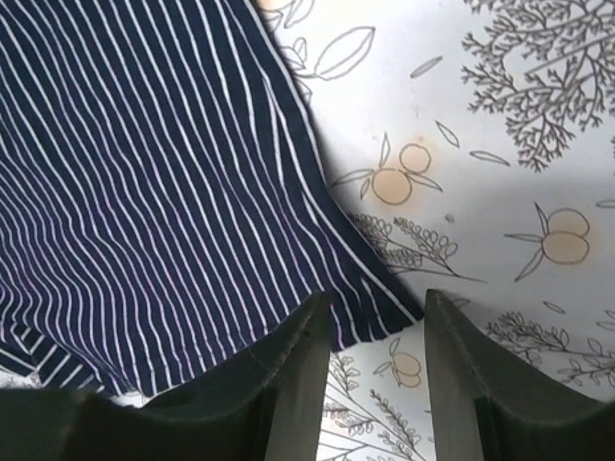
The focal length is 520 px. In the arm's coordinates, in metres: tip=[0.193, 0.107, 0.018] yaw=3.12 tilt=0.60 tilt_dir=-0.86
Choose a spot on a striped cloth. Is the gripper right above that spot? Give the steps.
Striped cloth: at (150, 217)
Going straight down, the gripper lands at: (386, 293)
Error right in the image ≈ -0.093 m
Error up in the image ≈ 0.007 m
Image right, in the arm's axes = (cos(yaw), sin(yaw)) = (cos(3.12), sin(3.12)) = (-1.000, 0.022)
Image up, in the arm's axes = (-sin(yaw), cos(yaw)) = (-0.022, -1.000)
Move = error right × image right + error up × image up = -0.093 × (-1.000, 0.022) + 0.007 × (-0.022, -1.000) = (0.093, -0.009) m
Target = tip + move = (0.193, 0.107) + (0.093, -0.009) = (0.286, 0.098) m
Distance to move = √(0.093² + (-0.009)²) = 0.093 m
Lined up (within 0.02 m)? 0.093 ≥ 0.02, so no
